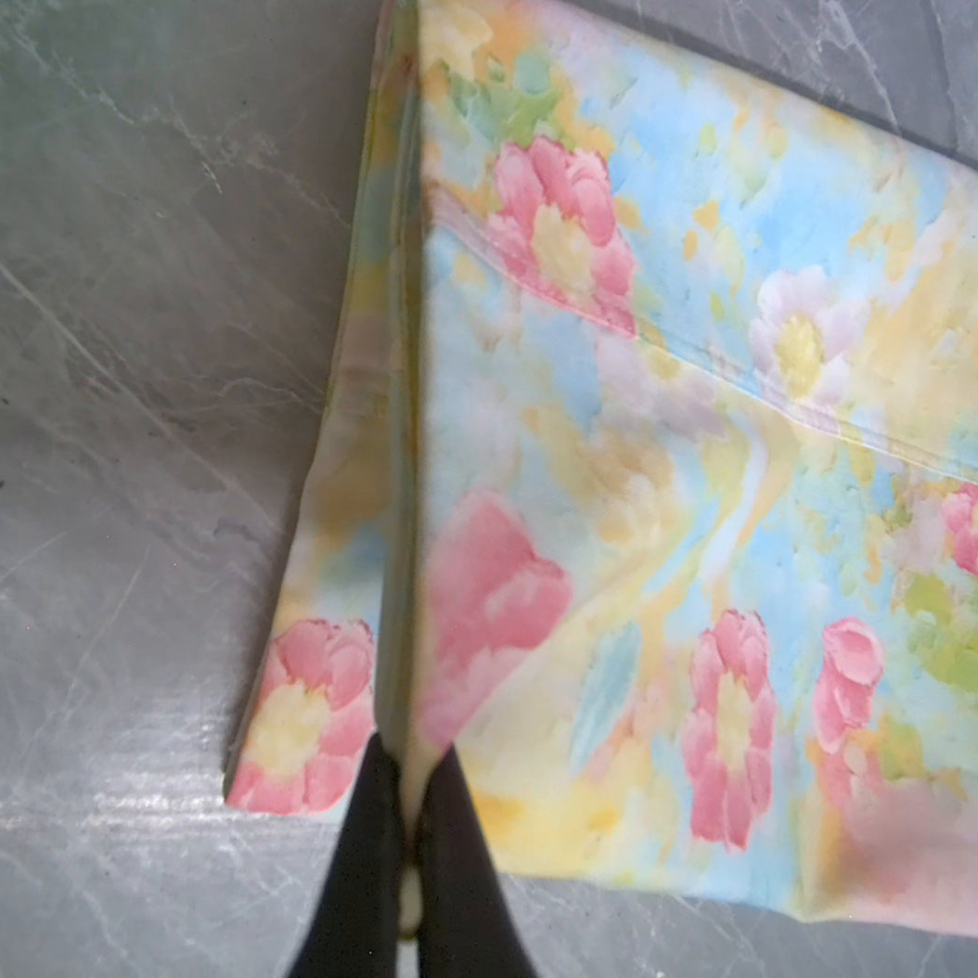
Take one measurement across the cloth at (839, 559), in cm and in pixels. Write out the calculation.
Physical span ~ 22.5 cm
Opposite edges: (770, 907), (922, 149)
Span in the image = sqrt((922 - 770)**2 + (907 - 149)**2) = 773 px
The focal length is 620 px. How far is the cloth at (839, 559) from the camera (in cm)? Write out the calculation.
Depth = focal length * physical span / span in the image = 620 * 22.5 / 773 = 18.0 cm
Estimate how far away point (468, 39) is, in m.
0.142
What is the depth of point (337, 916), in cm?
6.0
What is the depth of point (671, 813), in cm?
16.1
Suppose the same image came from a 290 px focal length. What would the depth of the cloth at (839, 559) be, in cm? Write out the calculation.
Depth = focal length * physical span / span in the image = 290 * 22.5 / 773 = 8.4 cm
